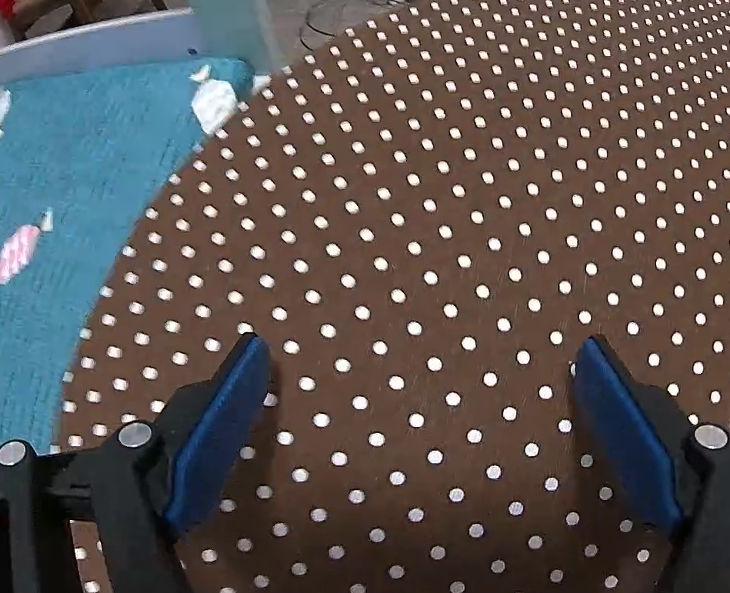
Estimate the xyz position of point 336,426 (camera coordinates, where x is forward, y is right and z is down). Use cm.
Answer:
(13.0, -0.8, 3.7)

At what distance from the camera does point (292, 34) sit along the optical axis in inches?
51.39

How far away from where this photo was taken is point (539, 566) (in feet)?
0.351

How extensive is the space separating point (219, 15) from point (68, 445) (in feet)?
1.909

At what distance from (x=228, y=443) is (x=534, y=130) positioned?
0.495 feet

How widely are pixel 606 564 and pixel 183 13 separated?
0.704 m

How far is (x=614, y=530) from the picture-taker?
107mm

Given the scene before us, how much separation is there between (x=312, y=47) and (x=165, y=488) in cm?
140.5

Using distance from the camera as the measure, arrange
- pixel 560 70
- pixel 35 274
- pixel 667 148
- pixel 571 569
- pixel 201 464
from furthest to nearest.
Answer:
pixel 35 274 > pixel 560 70 > pixel 667 148 > pixel 571 569 > pixel 201 464

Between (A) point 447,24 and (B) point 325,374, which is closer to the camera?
(B) point 325,374

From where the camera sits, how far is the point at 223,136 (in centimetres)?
17.9

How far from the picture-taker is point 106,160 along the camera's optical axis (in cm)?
54.8

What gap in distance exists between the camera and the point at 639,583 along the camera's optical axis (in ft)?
0.326

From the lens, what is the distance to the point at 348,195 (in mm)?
161

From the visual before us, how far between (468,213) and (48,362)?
510 mm

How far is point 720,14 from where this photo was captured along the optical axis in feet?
0.631

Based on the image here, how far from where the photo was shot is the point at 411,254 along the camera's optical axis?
0.150 metres

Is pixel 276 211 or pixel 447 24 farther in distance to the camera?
pixel 447 24

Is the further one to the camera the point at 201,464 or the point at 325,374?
the point at 325,374

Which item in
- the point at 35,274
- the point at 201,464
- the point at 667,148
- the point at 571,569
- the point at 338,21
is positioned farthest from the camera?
the point at 338,21

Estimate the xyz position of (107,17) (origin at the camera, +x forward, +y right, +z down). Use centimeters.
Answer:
(125.3, -93.7, -90.2)

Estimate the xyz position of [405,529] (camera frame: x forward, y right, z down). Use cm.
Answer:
(11.6, 0.9, 6.3)

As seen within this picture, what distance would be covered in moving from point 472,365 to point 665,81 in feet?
0.539
